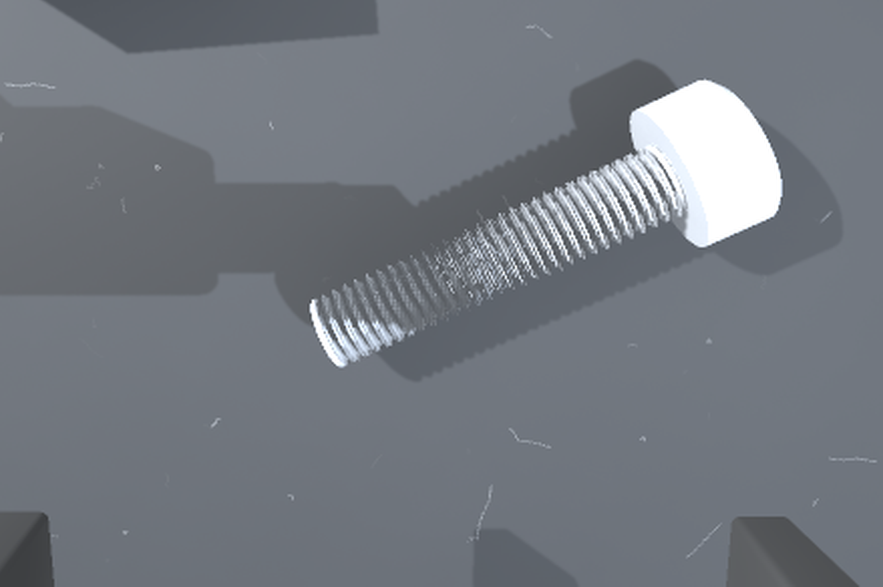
The left-right offset of the bolt with respect to the end effector is 0.069 meters right.
Along the gripper's pointing direction, the bolt lies ahead of the fingertips by 0.074 meters.
In the pointing direction, the distance still to close between the jaws and the spot at (515,479) is 0.104 meters.
